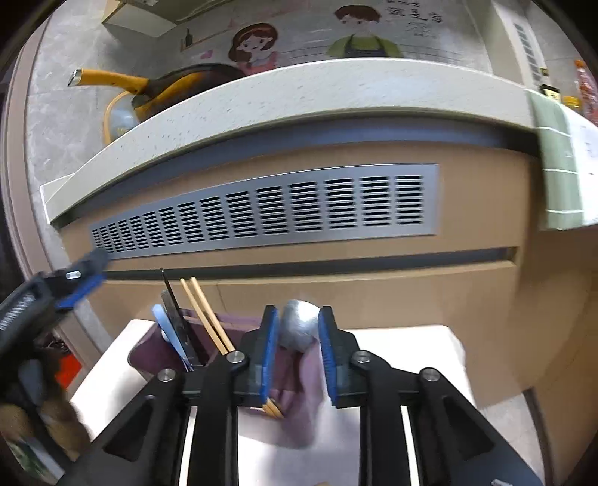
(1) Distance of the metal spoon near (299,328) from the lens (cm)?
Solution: 18.3
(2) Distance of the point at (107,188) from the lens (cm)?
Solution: 27.6
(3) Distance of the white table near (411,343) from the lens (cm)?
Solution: 26.3
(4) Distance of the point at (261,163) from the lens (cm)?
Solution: 23.2
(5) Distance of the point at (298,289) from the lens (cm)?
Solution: 29.6
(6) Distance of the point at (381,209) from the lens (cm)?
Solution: 23.1
